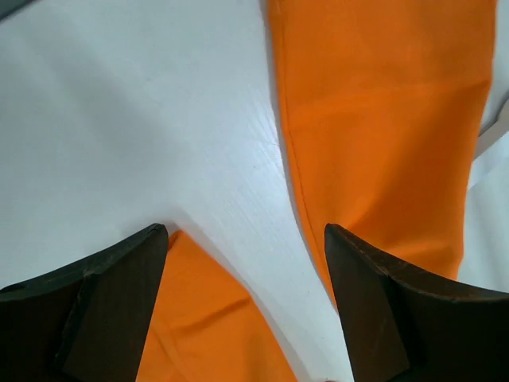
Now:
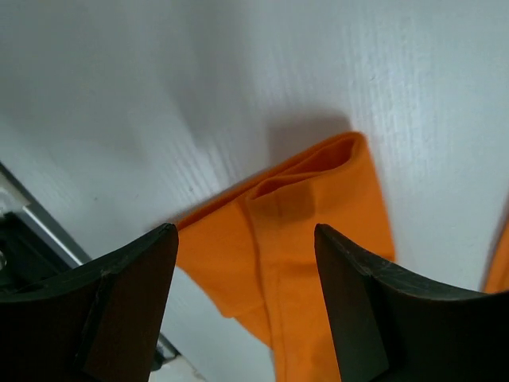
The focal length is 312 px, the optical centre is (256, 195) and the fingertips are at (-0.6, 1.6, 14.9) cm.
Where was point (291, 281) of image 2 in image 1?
[187, 340]
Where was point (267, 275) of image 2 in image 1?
[166, 342]
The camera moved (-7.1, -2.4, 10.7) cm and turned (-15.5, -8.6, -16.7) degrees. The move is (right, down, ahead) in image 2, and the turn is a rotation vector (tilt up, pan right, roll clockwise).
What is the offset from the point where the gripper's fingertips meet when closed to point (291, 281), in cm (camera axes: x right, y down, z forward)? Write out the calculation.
Same point in image 1: (187, 340)
Lens distortion: small
Corrected for the turn = (187, 340) rotated by (15.5, 8.6, 16.7) degrees = (215, 229)
Disparity in x = 215 − 291 = -76 px
Pixels from centre = 215 − 256 = -41 px
Depth = (focal length × move right − pixels from centre × move ahead) / disparity = (312 × (-7.1) − (-41) × 10.7) / (-76) = (-2215.2 − (-438.7)) / (-76) = -1776.5 / (-76) = 23.4 cm
Right of the camera = (x − centre x) × depth / focal length = (291 − 256) × 23.4 / 312 = 2.6 cm
Down from the camera = (y − centre y) × depth / focal length = (281 − 195) × 23.4 / 312 = 6.4 cm
Offset = (right, down, depth) − fingertips = (2.6, 6.4, 23.4) − (-0.6, 1.6, 14.9) = (3.2, 4.8, 8.5) cm
Between the fingers? no
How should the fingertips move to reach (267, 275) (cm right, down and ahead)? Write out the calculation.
Same point in image 1: (166, 342)
Lens distortion: small
Corrected for the turn = (166, 342) rotated by (15.5, 8.6, 16.7) degrees = (197, 225)
Disparity in x = 197 − 267 = -70 px
Pixels from centre = 197 − 256 = -59 px
Depth = (focal length × move right − pixels from centre × move ahead) / disparity = (312 × (-7.1) − (-59) × 10.7) / (-70) = (-2215.2 − (-631.3)) / (-70) = -1583.9 / (-70) = 22.6 cm
Right of the camera = (x − centre x) × depth / focal length = (267 − 256) × 22.6 / 312 = 0.8 cm
Down from the camera = (y − centre y) × depth / focal length = (275 − 195) × 22.6 / 312 = 5.8 cm
Offset = (right, down, depth) − fingertips = (0.8, 5.8, 22.6) − (-0.6, 1.6, 14.9) = (1.4, 4.2, 7.7) cm
Between the fingers? no
